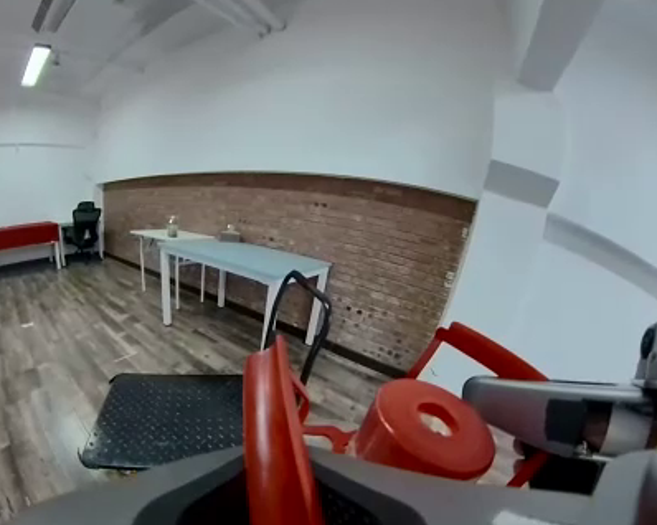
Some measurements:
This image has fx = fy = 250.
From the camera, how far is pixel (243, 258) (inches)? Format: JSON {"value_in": 62.3}
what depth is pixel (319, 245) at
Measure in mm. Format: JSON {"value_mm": 2038}
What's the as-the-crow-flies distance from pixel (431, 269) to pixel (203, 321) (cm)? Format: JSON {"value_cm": 194.3}
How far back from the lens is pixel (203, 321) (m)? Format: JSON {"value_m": 2.042}
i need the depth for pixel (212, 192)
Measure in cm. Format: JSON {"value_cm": 242.7}
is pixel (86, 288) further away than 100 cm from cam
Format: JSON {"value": true}
